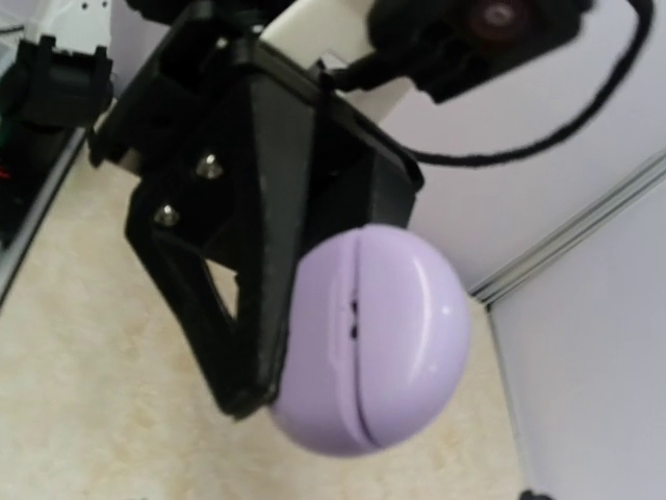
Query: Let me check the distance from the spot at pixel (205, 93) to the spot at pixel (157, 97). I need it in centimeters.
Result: approximately 1.4 centimeters
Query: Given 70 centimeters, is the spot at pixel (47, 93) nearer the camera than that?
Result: yep
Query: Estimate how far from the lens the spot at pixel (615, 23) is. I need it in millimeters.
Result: approximately 609 millimeters
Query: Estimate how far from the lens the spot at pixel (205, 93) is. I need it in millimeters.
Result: approximately 138 millimeters
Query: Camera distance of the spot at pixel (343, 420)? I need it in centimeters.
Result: approximately 9.2 centimeters
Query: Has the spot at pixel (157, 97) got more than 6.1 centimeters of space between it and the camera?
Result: yep
